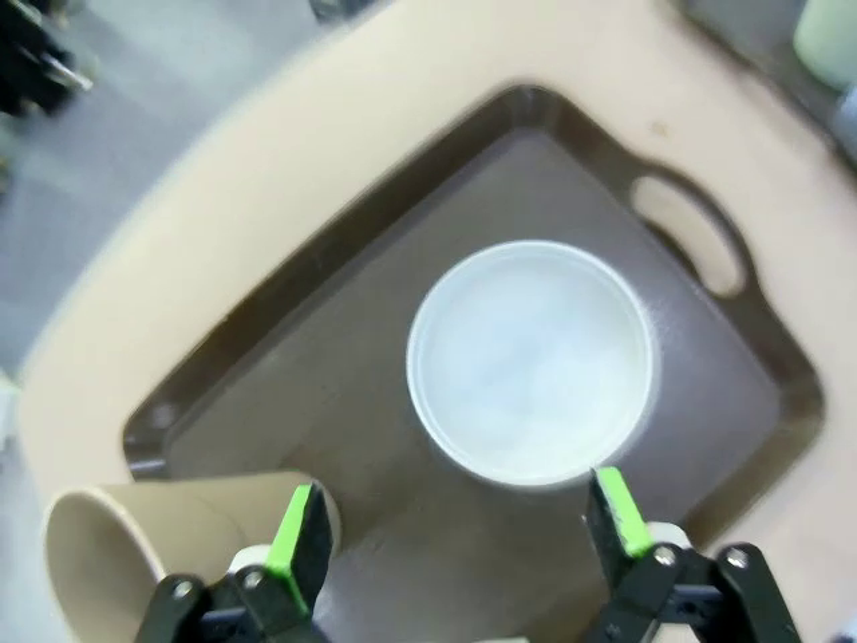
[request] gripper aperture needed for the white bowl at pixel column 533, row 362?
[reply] Roughly 119 mm
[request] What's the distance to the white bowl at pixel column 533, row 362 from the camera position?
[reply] Roughly 258 mm
